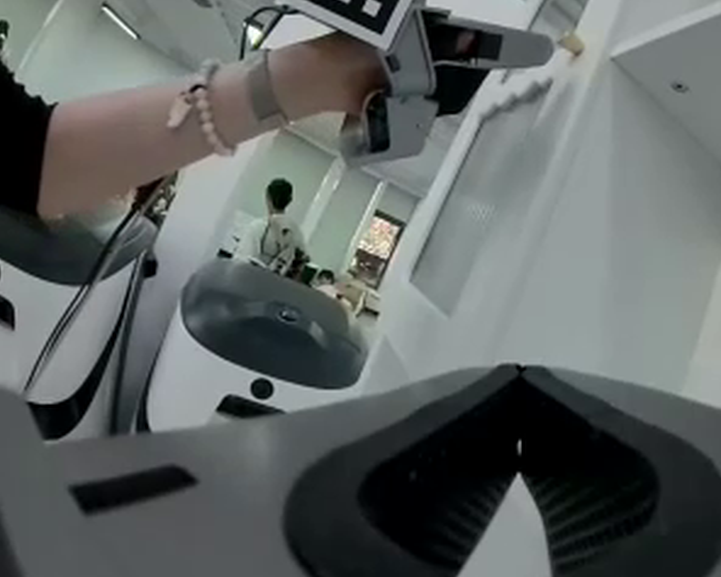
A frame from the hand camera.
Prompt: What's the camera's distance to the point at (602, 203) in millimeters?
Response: Around 230mm

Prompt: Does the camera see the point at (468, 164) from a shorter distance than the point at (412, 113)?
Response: No

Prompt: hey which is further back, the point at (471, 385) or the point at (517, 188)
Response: The point at (517, 188)

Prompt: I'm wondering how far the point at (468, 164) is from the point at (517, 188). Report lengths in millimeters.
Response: Around 174mm

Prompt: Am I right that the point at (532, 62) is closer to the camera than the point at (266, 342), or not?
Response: Yes

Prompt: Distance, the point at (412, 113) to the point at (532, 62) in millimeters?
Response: Around 101mm

